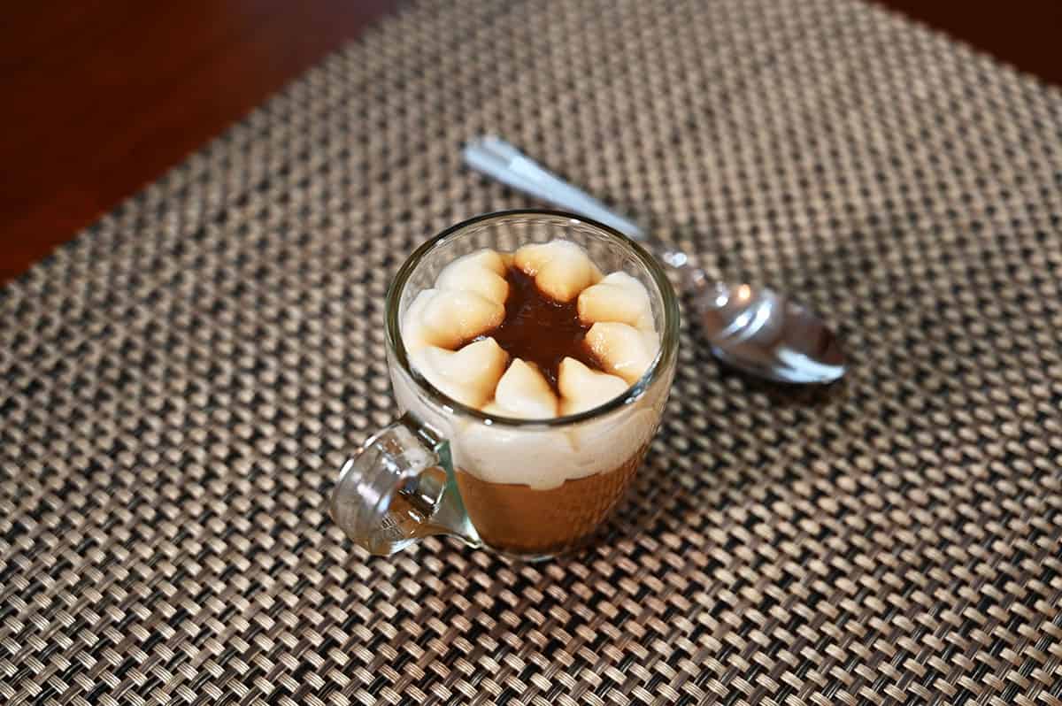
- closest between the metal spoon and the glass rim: the glass rim
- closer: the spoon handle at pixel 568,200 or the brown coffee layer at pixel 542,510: the brown coffee layer
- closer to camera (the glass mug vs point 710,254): the glass mug
